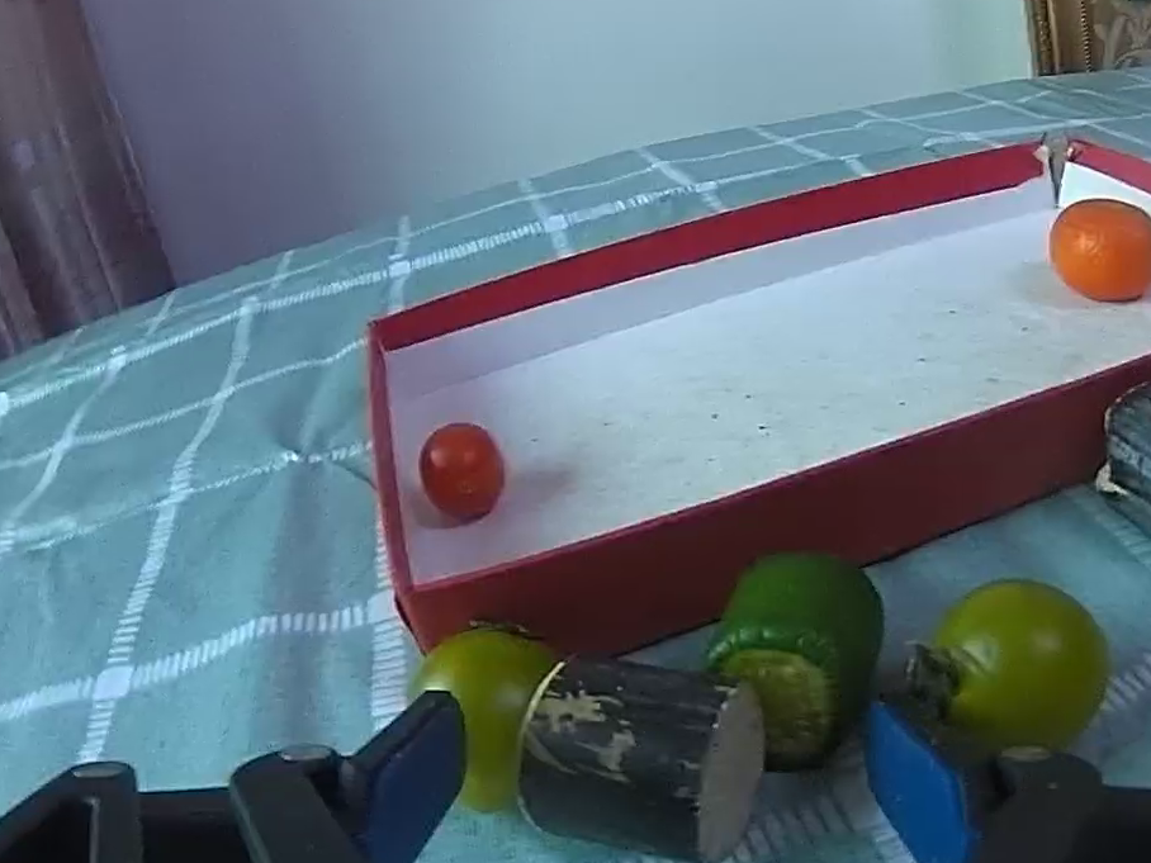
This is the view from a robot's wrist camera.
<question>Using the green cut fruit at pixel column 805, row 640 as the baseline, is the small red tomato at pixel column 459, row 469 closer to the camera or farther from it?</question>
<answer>farther</answer>
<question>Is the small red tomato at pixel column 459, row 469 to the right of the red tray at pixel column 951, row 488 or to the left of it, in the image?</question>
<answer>left</answer>
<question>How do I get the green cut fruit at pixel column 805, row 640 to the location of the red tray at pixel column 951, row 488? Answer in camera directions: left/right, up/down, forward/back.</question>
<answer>right: 4.2 centimetres; up: 2.6 centimetres; forward: 5.0 centimetres</answer>
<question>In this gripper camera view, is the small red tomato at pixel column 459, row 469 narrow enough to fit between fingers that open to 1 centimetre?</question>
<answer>no</answer>
